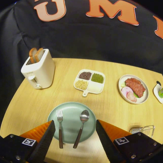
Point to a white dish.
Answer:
(155, 93)

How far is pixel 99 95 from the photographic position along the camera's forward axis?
41.4cm

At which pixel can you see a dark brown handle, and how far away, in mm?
(80, 130), 278 mm

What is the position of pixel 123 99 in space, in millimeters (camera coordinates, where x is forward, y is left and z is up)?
(388, -222, -102)

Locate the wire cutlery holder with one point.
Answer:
(145, 130)

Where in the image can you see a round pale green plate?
(70,114)

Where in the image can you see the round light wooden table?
[25,109]

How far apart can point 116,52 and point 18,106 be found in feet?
2.69

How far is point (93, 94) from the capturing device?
1.377 feet

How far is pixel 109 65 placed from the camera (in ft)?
1.95

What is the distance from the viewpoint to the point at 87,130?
282mm

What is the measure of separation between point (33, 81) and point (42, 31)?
1.879ft

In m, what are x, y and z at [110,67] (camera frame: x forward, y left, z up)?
(0.576, -0.214, 0.122)

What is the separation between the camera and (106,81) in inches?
18.93

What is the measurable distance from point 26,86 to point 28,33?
0.64m

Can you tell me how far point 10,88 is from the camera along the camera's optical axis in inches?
26.76

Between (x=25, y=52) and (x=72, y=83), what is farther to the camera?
(x=25, y=52)

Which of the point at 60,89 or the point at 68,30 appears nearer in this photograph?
the point at 60,89

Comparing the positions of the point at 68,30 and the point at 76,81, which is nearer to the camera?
the point at 76,81

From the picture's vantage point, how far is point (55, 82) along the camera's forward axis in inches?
19.18

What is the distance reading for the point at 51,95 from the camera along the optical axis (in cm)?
41.6

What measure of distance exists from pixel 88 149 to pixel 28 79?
0.47 m
